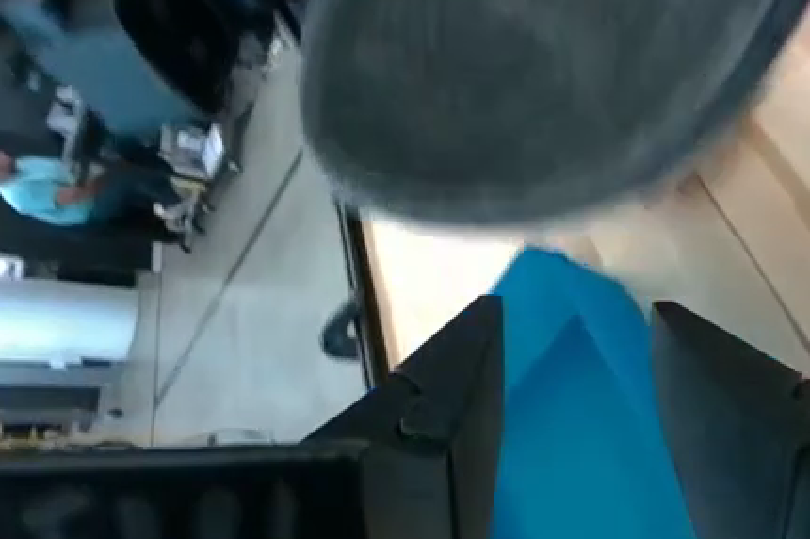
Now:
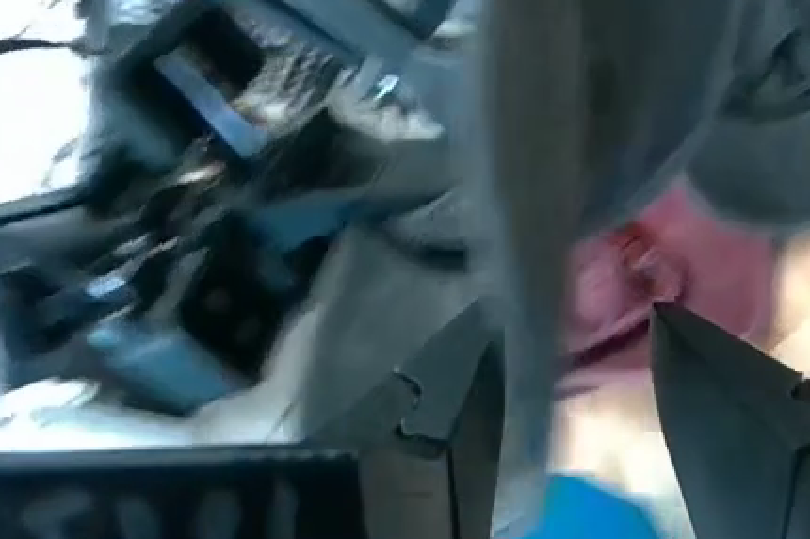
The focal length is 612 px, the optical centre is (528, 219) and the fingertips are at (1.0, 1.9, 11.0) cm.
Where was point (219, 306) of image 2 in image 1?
[161, 14]
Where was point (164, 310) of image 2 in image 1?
[101, 2]
